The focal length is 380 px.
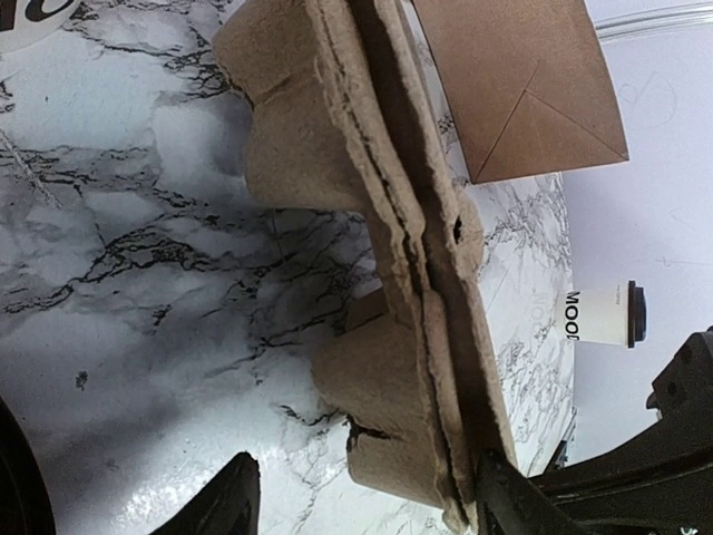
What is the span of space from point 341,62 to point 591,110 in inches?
8.11

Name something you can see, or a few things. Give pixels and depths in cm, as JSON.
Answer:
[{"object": "takeout coffee", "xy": [602, 315], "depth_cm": 40.6}]

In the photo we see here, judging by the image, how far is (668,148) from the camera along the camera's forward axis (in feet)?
1.597

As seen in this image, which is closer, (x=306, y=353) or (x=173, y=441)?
(x=173, y=441)

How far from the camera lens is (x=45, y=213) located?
78 mm

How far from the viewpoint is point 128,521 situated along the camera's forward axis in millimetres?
86

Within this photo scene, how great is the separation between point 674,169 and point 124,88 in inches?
29.31

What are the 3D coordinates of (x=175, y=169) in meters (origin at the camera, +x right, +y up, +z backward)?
(-0.061, 0.034, -0.109)

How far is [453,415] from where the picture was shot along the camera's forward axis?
0.279ft

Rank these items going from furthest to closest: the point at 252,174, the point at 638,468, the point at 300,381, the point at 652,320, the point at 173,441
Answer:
1. the point at 652,320
2. the point at 300,381
3. the point at 252,174
4. the point at 173,441
5. the point at 638,468

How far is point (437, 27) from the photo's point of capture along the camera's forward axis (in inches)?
9.09

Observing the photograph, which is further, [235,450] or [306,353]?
[306,353]

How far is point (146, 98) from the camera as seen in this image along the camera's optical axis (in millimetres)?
100

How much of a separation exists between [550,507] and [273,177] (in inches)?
4.57

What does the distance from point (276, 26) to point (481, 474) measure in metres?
0.136

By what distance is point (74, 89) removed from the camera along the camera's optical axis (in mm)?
81

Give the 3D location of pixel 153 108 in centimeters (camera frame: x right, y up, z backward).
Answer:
(-6.9, 5.4, -10.2)

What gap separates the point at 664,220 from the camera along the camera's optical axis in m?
0.507
